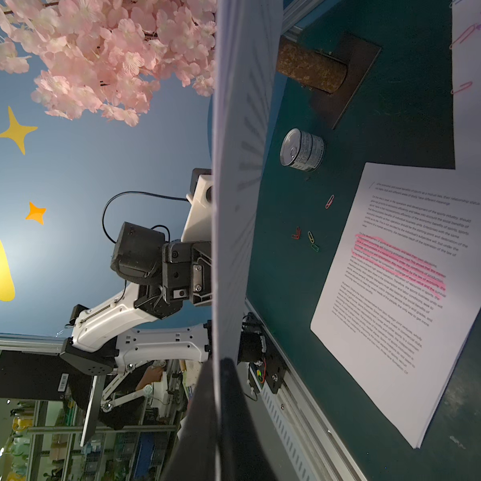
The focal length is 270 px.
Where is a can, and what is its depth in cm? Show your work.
Pixel: (301, 147)
Edge pixels: (282, 144), (323, 156)
Span in pixels = √((323 - 282)² + (156 - 144)²) = 43 px
Real span ≈ 9.1 cm
Distance from the camera = focal length × real span / span in pixels = 270 × 9.1 / 43 = 57.1 cm
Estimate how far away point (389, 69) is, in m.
0.441
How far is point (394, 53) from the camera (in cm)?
43.8
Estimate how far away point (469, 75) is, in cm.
32.5
